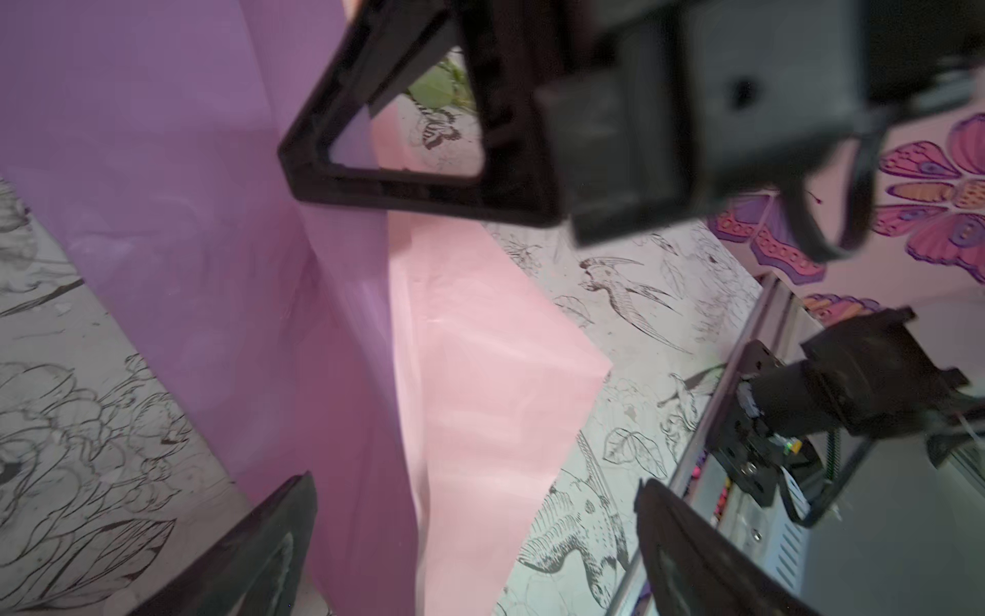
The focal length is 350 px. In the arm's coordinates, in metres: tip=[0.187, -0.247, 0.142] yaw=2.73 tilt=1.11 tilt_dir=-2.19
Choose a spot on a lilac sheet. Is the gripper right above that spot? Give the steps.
Lilac sheet: at (152, 97)
Going straight down, the gripper lands at: (378, 529)
Offset right in the picture ≈ -0.214 m
Offset up in the picture ≈ 0.265 m
Picture right, in the arm's axes = (cos(yaw), sin(yaw)) = (cos(2.73), sin(2.73)) = (-0.916, 0.400)
Picture up, in the arm's axes = (-sin(yaw), cos(yaw)) = (-0.400, -0.916)
Move = offset right × picture right + offset up × picture up = -0.214 × (-0.916, 0.400) + 0.265 × (-0.400, -0.916) = (0.090, -0.328) m
Goal = tip + move = (0.187, -0.247) + (0.090, -0.328) = (0.277, -0.575) m
Length of the move = √(0.090² + (-0.328)²) = 0.340 m
Lined up (within 0.02 m)? 0.340 ≥ 0.02, so no
